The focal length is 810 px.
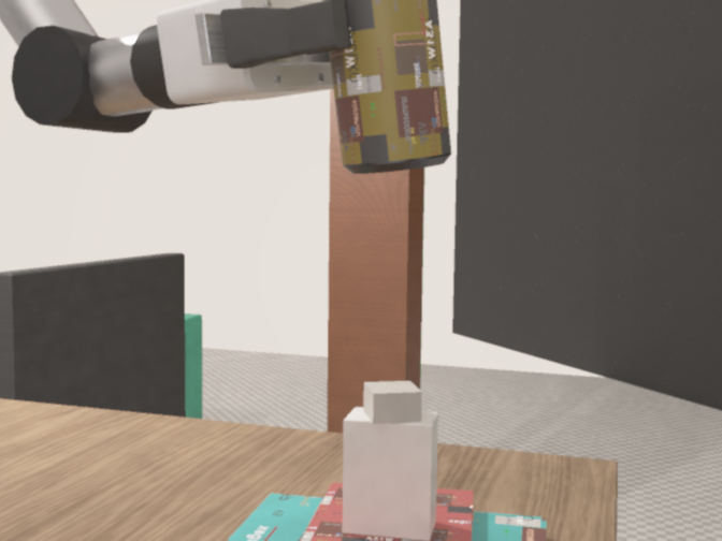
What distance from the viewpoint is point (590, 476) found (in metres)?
0.822

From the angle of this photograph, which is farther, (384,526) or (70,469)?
(70,469)

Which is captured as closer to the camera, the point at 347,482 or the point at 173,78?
the point at 173,78

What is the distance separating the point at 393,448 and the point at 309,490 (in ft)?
0.711

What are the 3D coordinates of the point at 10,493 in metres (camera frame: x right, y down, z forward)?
(-0.327, 0.208, 0.767)

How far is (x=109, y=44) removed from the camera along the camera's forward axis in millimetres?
473

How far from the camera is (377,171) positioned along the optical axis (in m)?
0.373

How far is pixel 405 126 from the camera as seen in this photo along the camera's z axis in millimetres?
364

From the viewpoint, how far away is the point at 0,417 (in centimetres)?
102.6

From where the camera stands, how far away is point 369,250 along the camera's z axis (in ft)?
6.156

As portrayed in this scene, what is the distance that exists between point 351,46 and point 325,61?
64 mm

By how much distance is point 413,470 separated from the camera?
1.936 feet

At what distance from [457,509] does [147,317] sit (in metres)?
1.224

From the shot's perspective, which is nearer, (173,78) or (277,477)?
(173,78)

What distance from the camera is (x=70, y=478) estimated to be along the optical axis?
808mm

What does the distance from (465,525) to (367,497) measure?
8.4cm

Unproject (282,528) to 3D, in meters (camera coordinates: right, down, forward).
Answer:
(-0.062, 0.205, 0.644)
